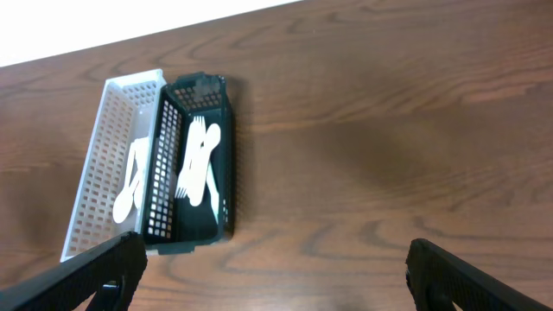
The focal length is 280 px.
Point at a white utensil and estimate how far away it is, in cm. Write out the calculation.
Location: (212, 139)
Endpoints: (190, 203), (214, 124)
Apparent span = sqrt((214 - 190)^2 + (203 - 124)^2) = 83 px
True span: about 15.6 cm
Distance = focal length * true span / apparent span = 280 * 15.6 / 83 = 52.6 cm
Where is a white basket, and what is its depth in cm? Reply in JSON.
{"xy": [127, 109], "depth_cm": 58.1}
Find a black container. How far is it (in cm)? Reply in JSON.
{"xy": [179, 227], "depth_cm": 48.2}
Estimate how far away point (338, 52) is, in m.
0.573
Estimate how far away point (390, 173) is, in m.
0.451
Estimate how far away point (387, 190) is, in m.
0.441
